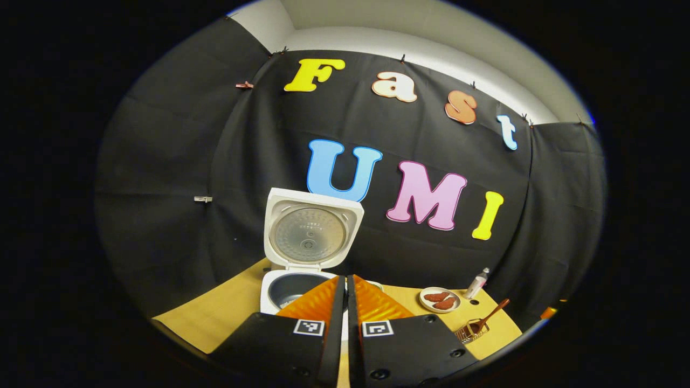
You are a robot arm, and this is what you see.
1. Give the depth of the white rice cooker relative to the camera. Round it. Don't use digits.
thirty-two centimetres
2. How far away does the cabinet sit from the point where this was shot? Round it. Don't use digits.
not in view
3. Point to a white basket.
not in frame
4. Does the spot at pixel (x=393, y=175) lie farther from the camera than the spot at pixel (x=361, y=312)?
yes
